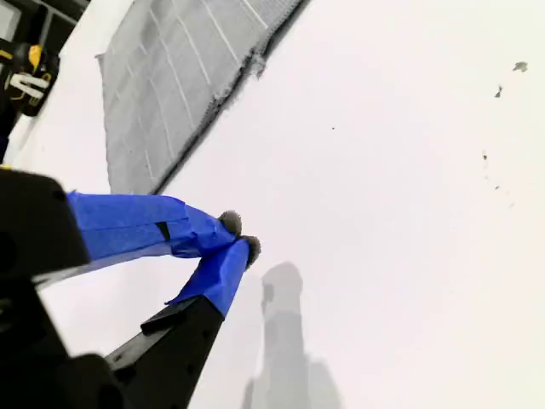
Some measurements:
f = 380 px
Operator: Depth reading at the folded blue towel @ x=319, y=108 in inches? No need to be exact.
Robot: I can't tell, because I don't see any folded blue towel.
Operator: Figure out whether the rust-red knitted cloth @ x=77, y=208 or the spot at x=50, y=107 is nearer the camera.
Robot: I don't see a rust-red knitted cloth.
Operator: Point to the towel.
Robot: x=169, y=76
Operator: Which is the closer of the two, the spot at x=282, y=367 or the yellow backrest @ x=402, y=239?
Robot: I'd need a view that shows the yellow backrest, and this one doesn't.
